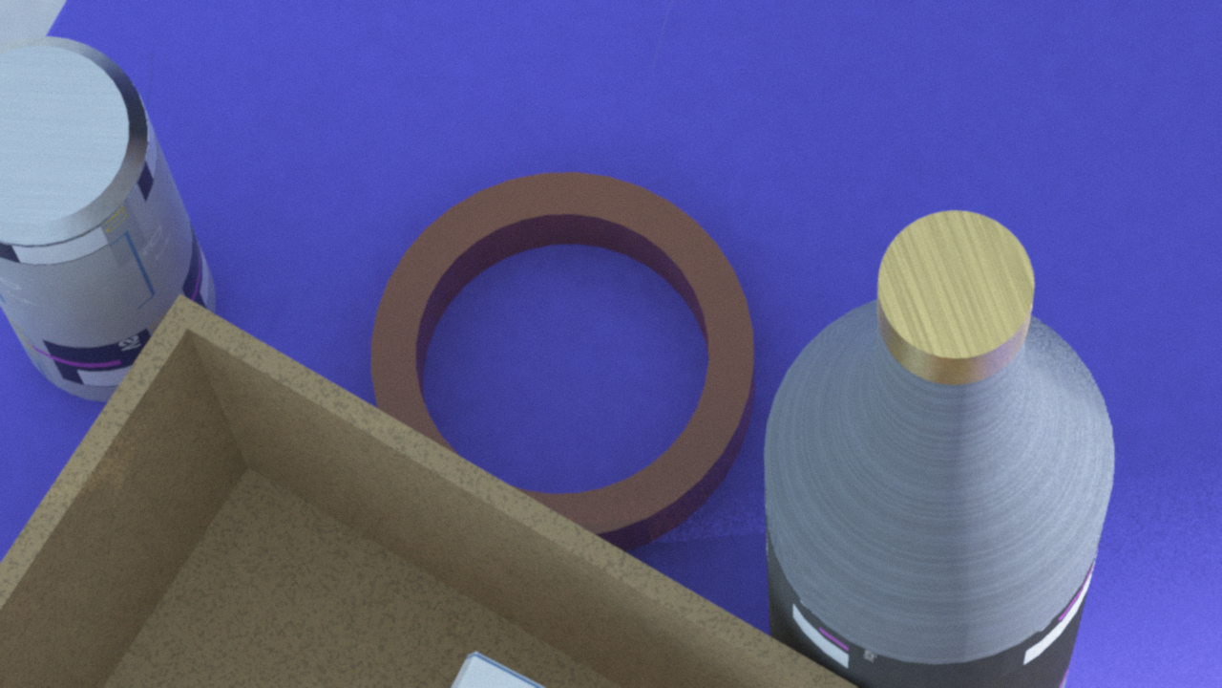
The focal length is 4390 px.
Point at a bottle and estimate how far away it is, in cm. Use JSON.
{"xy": [937, 476], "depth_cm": 90.4}
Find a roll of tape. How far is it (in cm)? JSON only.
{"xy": [615, 228], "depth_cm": 114.9}
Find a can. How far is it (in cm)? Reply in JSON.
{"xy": [87, 217], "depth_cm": 103.6}
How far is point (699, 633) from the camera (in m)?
1.018
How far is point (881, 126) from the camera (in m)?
1.175
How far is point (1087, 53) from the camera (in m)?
1.179
